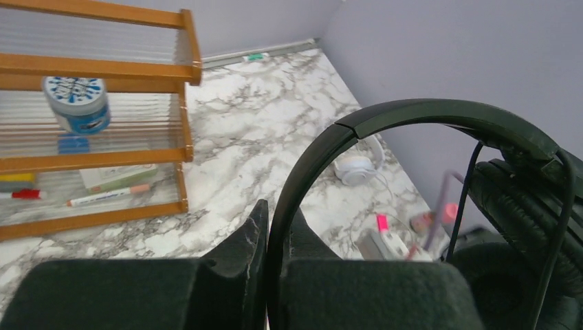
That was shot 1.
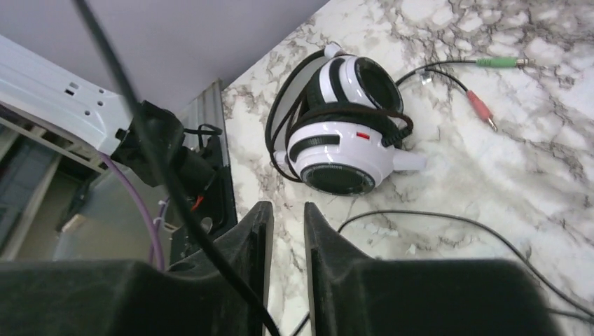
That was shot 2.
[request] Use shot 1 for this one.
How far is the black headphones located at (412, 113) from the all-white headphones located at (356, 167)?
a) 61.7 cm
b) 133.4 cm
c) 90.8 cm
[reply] a)
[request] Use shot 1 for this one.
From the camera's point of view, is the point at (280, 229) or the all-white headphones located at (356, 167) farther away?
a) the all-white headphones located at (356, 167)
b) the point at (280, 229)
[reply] a)
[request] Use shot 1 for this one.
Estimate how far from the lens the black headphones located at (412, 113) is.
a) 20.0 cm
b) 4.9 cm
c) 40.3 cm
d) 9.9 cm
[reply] d)
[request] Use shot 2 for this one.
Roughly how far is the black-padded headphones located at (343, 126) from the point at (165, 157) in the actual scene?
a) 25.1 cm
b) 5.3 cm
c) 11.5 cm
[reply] a)
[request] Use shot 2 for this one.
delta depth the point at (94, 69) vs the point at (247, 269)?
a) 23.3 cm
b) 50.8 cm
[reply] b)
